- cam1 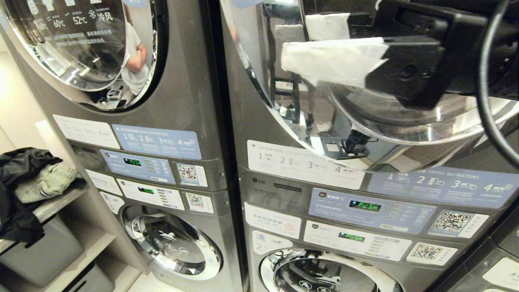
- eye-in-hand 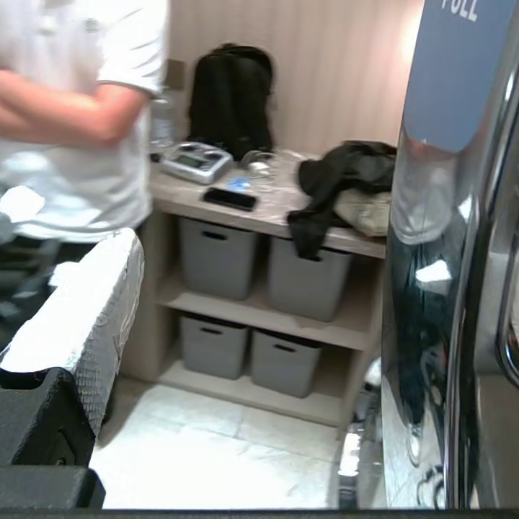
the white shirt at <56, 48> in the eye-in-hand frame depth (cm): 93
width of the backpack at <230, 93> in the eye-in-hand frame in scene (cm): 22
